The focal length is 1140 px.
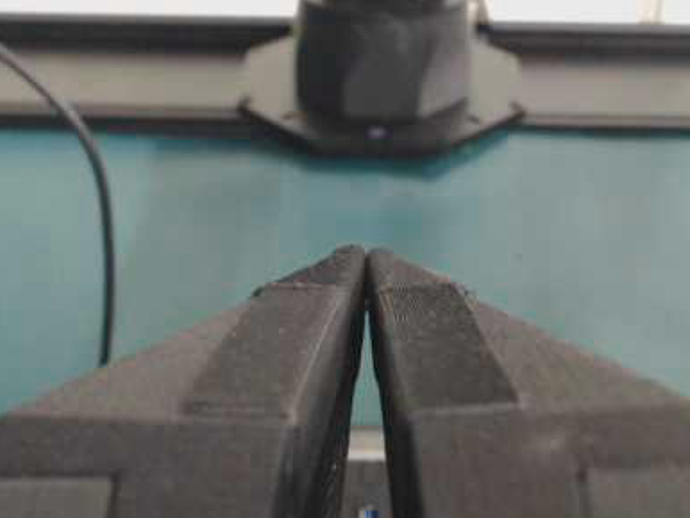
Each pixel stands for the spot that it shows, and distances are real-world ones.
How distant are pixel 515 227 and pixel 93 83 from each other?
360mm

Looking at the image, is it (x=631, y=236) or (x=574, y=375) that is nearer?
(x=574, y=375)

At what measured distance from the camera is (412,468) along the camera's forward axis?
0.066 meters

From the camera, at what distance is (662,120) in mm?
794

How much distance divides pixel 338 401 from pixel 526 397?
0.106 ft

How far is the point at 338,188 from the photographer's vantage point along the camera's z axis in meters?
0.724

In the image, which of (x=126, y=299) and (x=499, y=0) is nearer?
(x=126, y=299)

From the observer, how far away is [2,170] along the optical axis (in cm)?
74.8

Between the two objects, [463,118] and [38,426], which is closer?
[38,426]

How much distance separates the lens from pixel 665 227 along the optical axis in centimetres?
68.4

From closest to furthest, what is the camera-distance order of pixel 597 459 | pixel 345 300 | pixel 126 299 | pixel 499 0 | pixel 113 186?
pixel 597 459 < pixel 345 300 < pixel 126 299 < pixel 113 186 < pixel 499 0

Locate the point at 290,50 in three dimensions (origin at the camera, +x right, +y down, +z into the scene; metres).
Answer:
(-0.041, -0.155, 0.847)

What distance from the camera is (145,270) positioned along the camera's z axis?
648 mm

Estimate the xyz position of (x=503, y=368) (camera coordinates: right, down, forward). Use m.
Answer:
(0.011, 0.008, 0.079)

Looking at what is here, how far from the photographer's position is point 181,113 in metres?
0.799

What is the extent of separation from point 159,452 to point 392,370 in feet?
0.070

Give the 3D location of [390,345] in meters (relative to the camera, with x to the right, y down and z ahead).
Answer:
(0.004, 0.007, 0.088)

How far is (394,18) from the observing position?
2.338 feet

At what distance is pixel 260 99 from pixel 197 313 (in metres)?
0.232

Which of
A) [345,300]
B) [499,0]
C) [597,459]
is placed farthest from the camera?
[499,0]

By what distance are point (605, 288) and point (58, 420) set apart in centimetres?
58.1

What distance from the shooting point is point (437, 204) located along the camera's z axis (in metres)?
0.704
